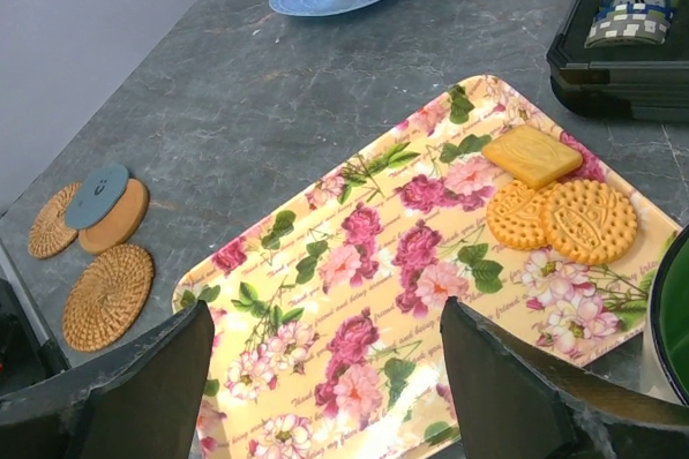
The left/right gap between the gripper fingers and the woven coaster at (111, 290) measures 199 millimetres to the left.
